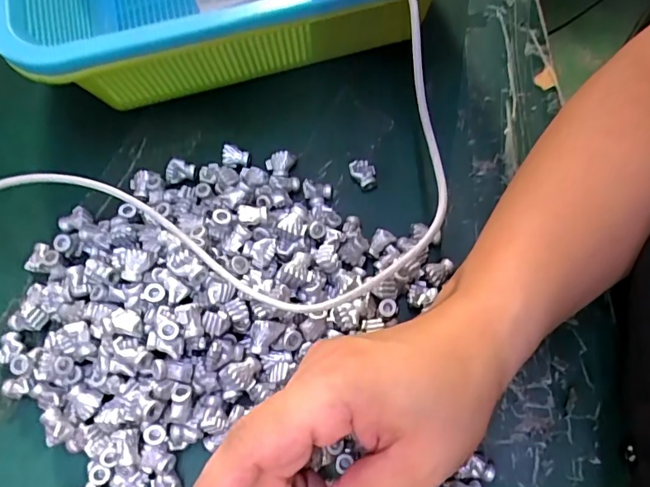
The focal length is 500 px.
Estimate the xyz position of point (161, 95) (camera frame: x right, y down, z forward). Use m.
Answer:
(-0.104, -0.095, 0.331)

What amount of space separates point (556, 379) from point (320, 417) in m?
0.151

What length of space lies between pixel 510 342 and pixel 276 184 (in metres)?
0.165

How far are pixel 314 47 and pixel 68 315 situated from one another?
8.27 inches

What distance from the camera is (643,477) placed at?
18.9 centimetres

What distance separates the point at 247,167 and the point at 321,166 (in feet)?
0.153

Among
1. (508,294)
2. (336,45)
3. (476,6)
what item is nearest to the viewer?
(508,294)

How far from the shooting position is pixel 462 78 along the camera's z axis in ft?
1.107

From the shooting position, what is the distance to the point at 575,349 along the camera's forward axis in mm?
262

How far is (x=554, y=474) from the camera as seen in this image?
0.792 ft

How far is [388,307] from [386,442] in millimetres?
90

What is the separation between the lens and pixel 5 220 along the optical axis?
1.070 feet

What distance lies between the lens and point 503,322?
0.198 meters

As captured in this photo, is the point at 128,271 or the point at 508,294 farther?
the point at 128,271

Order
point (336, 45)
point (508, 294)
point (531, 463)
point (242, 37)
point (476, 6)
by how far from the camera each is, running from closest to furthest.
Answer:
point (508, 294) < point (531, 463) < point (242, 37) < point (336, 45) < point (476, 6)

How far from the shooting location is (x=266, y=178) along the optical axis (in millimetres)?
310

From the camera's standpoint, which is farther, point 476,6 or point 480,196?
point 476,6

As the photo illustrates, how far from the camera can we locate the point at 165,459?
0.251 m

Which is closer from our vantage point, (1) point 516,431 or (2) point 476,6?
(1) point 516,431

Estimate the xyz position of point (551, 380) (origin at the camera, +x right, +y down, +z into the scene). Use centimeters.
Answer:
(12.0, 7.3, 25.6)

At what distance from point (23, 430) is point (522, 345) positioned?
0.261m

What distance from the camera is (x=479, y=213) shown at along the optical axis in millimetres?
298

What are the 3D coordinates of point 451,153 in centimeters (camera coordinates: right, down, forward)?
(8.2, -5.8, 31.9)
